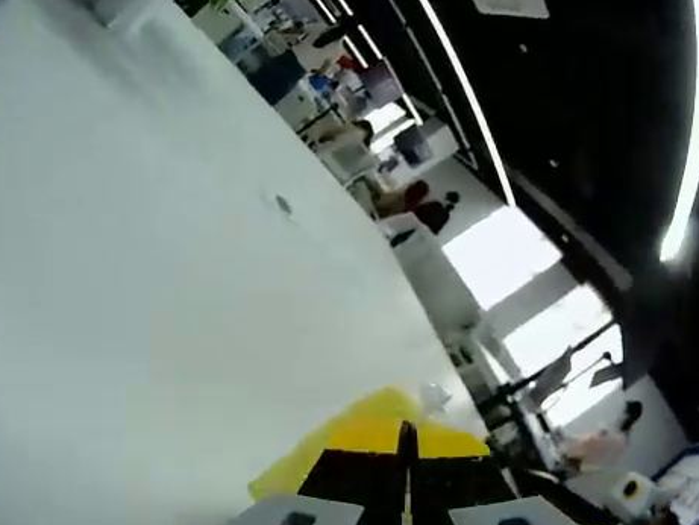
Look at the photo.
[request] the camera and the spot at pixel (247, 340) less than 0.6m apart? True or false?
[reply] true
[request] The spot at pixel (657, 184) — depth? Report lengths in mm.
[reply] Maybe 1834mm.
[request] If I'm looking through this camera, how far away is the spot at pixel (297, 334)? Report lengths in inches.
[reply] It's roughly 13.2in from the lens.
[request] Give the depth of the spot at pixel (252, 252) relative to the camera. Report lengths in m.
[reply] The spot at pixel (252, 252) sits about 0.357m away.
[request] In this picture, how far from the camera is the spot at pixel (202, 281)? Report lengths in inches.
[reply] It's 10.0in away.
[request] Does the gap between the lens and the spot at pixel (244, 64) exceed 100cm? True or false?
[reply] true
